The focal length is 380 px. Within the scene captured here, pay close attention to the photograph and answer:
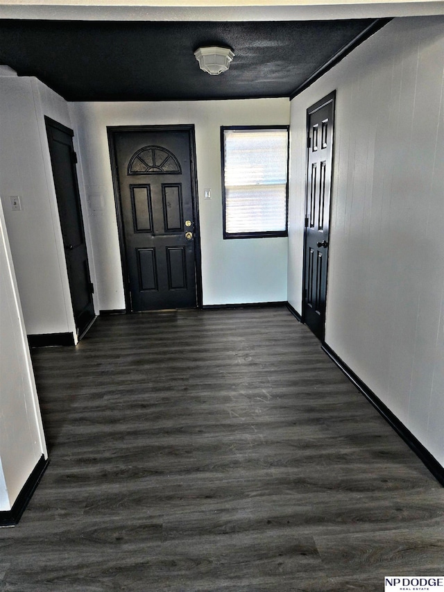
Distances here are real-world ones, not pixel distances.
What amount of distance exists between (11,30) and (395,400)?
11.1 ft

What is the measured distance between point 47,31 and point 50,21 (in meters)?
0.16

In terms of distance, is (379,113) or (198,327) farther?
(198,327)

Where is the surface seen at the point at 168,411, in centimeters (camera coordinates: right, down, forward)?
(-38, 82, 269)

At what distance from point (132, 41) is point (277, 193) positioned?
8.13 feet

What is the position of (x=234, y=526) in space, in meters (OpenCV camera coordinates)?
(0.06, 1.06, 1.75)

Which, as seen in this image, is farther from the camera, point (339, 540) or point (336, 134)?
point (336, 134)

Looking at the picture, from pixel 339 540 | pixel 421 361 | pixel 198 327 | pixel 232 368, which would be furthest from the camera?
pixel 198 327

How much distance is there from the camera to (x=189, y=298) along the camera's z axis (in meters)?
4.95

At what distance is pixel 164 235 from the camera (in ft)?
15.6

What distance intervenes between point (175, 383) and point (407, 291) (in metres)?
1.85

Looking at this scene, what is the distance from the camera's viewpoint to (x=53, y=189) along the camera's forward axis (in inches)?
143

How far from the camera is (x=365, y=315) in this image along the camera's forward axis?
2770mm

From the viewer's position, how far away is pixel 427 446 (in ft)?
6.86

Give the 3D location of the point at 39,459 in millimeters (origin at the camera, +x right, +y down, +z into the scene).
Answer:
(-1024, 921, 2135)

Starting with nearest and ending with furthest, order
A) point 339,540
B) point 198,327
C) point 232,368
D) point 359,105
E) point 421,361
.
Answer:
point 339,540
point 421,361
point 359,105
point 232,368
point 198,327

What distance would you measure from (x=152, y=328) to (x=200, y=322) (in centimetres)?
57

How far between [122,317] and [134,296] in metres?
0.31

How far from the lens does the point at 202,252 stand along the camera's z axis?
188 inches

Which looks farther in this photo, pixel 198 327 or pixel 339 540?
pixel 198 327

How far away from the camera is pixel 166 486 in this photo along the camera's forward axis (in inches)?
78.9

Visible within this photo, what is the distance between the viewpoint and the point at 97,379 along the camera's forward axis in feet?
10.5

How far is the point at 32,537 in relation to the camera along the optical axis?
5.68 feet
